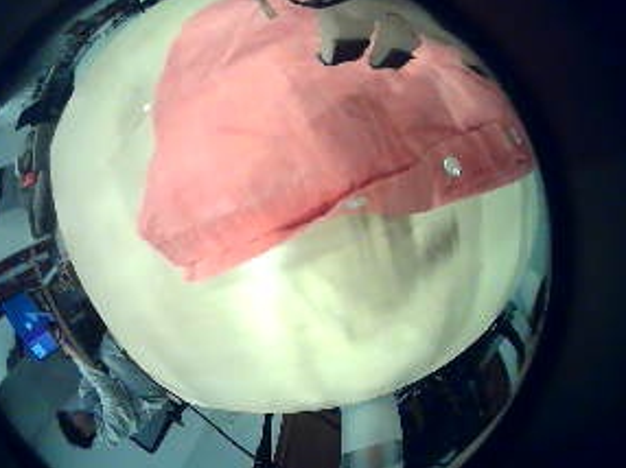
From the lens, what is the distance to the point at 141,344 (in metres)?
0.127

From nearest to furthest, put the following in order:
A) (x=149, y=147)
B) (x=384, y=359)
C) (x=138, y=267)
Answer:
(x=149, y=147)
(x=138, y=267)
(x=384, y=359)

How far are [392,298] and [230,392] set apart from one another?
25.3cm

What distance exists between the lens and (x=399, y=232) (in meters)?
0.117

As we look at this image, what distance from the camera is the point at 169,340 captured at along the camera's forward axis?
4.91 inches

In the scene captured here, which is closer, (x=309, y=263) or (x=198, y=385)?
(x=309, y=263)

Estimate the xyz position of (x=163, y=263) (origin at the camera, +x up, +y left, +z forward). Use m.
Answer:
(-0.025, 0.132, 0.104)

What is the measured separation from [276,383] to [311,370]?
0.175ft

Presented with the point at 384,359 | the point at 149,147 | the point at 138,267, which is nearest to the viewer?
the point at 149,147

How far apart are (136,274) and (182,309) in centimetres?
7.0

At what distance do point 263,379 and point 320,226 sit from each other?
0.618ft

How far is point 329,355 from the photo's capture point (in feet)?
0.452

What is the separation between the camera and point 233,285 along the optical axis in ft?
0.374

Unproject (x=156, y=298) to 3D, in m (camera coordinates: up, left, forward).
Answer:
(-0.068, 0.161, 0.111)

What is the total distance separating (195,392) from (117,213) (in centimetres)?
32.8

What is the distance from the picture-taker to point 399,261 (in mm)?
121

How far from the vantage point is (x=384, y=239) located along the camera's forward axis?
11.7cm

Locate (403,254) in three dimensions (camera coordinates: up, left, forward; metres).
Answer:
(-0.014, -0.069, 0.121)

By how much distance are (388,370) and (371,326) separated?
0.293 feet

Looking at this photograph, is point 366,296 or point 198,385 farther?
point 198,385

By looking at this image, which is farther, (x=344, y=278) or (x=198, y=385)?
(x=198, y=385)

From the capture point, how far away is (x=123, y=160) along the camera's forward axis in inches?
3.04

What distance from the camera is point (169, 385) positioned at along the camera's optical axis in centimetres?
15.6
